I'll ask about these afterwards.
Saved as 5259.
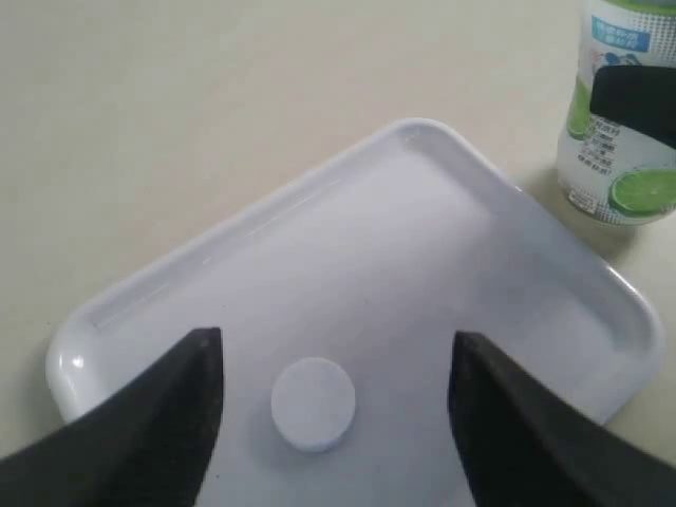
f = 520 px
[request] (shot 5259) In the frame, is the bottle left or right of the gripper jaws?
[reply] right
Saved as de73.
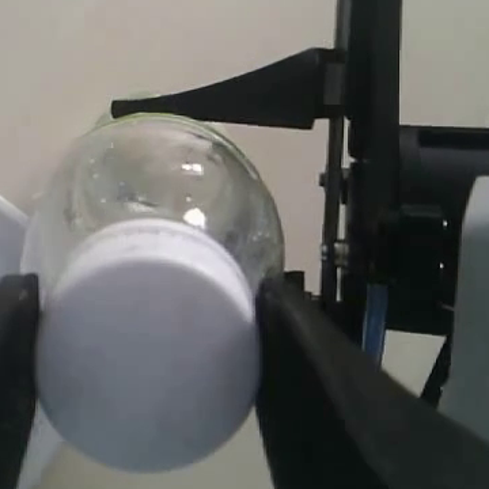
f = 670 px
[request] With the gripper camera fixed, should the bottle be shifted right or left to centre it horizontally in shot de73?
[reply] right
